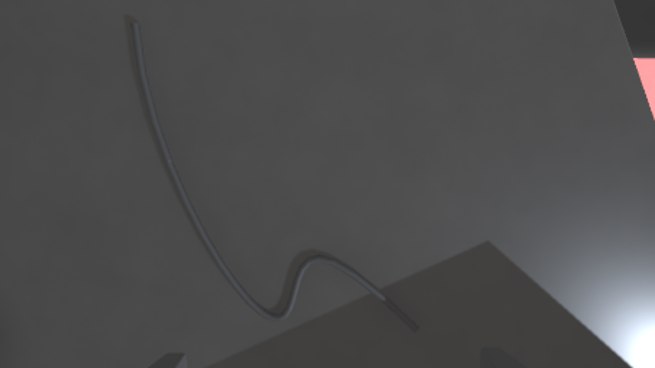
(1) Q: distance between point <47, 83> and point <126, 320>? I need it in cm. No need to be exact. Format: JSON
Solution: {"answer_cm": 22}
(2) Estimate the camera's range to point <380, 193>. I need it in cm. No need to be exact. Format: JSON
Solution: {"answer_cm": 43}
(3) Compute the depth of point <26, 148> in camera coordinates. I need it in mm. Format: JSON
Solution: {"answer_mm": 431}
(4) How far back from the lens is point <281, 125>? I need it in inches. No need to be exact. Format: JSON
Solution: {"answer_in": 17}
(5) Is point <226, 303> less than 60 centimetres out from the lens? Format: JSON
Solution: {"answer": true}
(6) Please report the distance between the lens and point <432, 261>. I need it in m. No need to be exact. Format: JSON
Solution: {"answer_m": 0.45}
